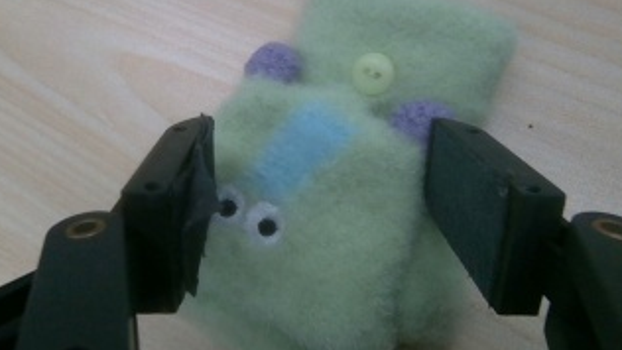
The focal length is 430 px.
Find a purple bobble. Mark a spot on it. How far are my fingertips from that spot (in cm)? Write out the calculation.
Where the fingertips would meet: at (314, 150), depth: about 11.2 cm
Purple bobble: at (274, 63), depth: about 12.6 cm
Forward = object depth - fingertip depth = 12.6 - 11.2 = 1.4 cm
Right of the fingertips: about -1.1 cm
Down from the fingertips: about -2.5 cm
Total distance = sqrt(forward^2 + right^2 + down^2) = sqrt(1.4^2 + (-1.1)^2 + (-2.5)^2) = 3.1 cm
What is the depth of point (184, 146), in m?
0.084
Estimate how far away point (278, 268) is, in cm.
10.9
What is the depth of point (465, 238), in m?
0.080
